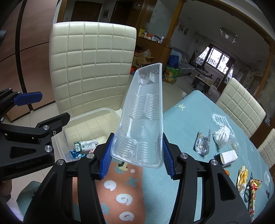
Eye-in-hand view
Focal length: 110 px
<question>Q: distance between the teal cartoon cloth at x=186, y=120 and the crumpled tissue at x=222, y=135?
Options: 12 centimetres | 7 centimetres | 23 centimetres</question>
<answer>12 centimetres</answer>
<question>Say the depth of the crumpled tissue at x=222, y=135.
Options: 16 centimetres | 23 centimetres | 32 centimetres | 45 centimetres</question>
<answer>23 centimetres</answer>
<question>What is the depth value of point x=142, y=31?
Options: 380 centimetres | 196 centimetres</question>
<answer>196 centimetres</answer>
<question>Depth of point x=144, y=46 from the viewer?
Options: 113 centimetres | 668 centimetres | 369 centimetres | 204 centimetres</question>
<answer>204 centimetres</answer>
<question>Compute the depth of the teal cartoon cloth at x=186, y=120 in camera coordinates.
Options: 14 centimetres | 28 centimetres | 7 centimetres | 57 centimetres</question>
<answer>28 centimetres</answer>
<question>How big is the depth gap between point x=205, y=73 and point x=127, y=183?
Options: 375 centimetres | 247 centimetres | 162 centimetres | 570 centimetres</question>
<answer>375 centimetres</answer>
<question>In terms of distance to the camera, which is greater: point x=109, y=189 or point x=208, y=36?
Options: point x=208, y=36 | point x=109, y=189</question>
<answer>point x=208, y=36</answer>
<question>distance from camera to point x=187, y=166?
Options: 6 centimetres | 10 centimetres</question>
<answer>6 centimetres</answer>
